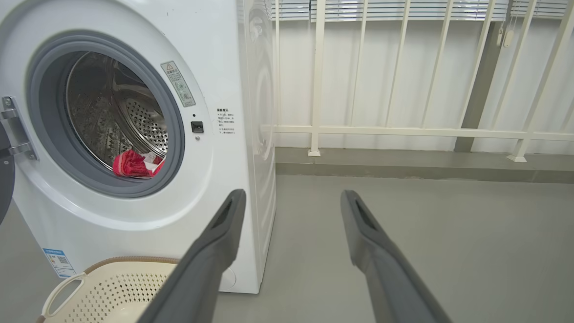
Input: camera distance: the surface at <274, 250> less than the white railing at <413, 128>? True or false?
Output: true
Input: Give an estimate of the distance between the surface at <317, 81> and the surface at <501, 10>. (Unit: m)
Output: 0.944 meters
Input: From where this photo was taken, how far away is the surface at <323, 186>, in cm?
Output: 125.2 centimeters
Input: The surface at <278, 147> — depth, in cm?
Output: 160.2 centimeters
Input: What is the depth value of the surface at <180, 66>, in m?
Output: 0.431 meters
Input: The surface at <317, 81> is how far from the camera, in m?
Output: 1.310 meters
